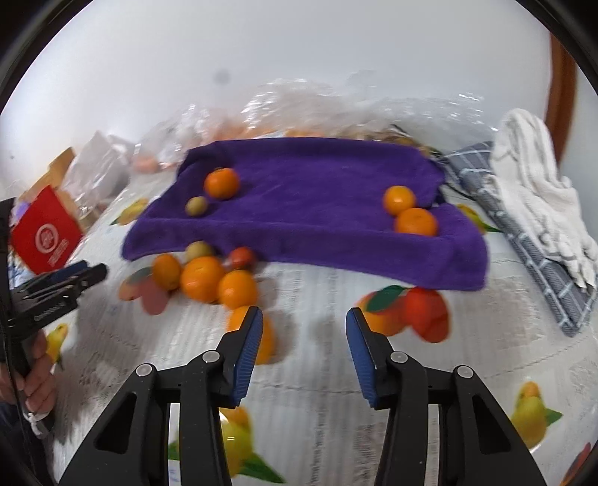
What's the depth to the spot at pixel [313, 134]? Use centimetres. Number only. Answer: 33.8
Need depth of the spot at pixel [479, 190] from the camera. Use centimetres. Number only. Answer: 23.2
how far away is the spot at pixel [202, 206] from the spot at pixel [313, 134]
Use centimetres. Number only. Answer: 21.4
The spot at pixel [202, 206] is how far from the camera? Use centimetres. Number only. Answer: 24.7
